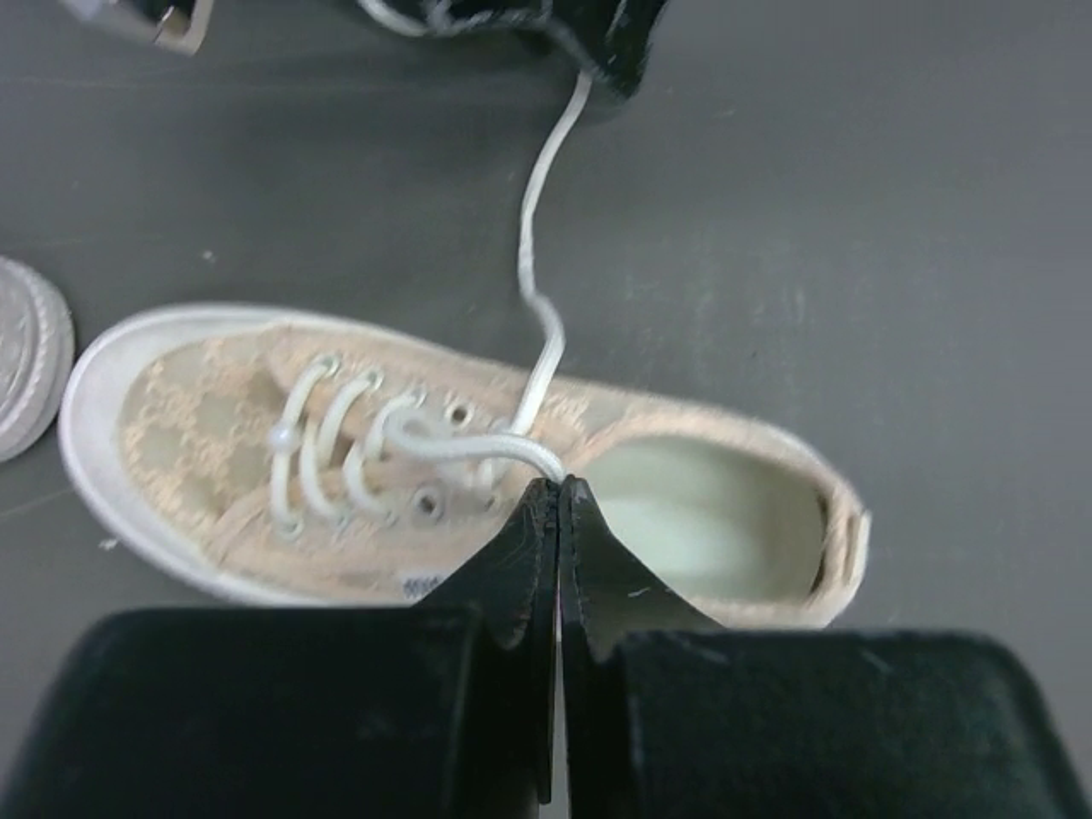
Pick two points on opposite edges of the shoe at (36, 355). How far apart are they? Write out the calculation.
True span ~ 6.1 cm
Endpoints: (36, 273), (36, 439)
Span in pixels = 439 - 273 = 166 px
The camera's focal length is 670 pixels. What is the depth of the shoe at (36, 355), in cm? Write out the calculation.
Depth = focal length * true span / span in pixels = 670 * 6.1 / 166 = 24.6 cm
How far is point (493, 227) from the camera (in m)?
0.26
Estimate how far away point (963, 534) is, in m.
0.23
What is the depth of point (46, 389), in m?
0.24
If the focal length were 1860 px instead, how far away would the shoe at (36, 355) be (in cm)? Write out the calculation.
Depth = focal length * true span / span in pixels = 1860 * 6.1 / 166 = 68.3 cm
